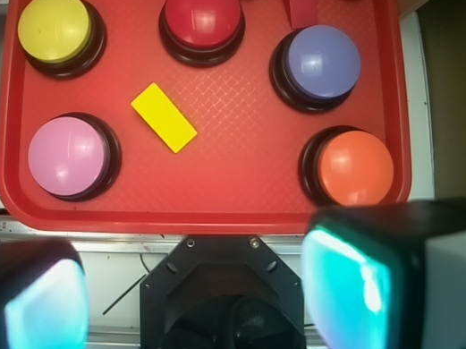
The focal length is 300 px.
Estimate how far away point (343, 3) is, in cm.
30.6
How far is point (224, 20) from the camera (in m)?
0.265
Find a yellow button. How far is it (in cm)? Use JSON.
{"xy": [55, 29], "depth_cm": 26.1}
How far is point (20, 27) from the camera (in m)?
0.266
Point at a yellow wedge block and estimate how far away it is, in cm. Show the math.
Location: (164, 116)
Opposite edges: (141, 92), (187, 143)
Size in pixels = sqrt((187 - 141)**2 + (143 - 92)**2) = 69 px
Physical size ~ 6.4 cm
Distance = focal length * physical size / size in pixels = 300 * 6.4 / 69 = 27.8 cm
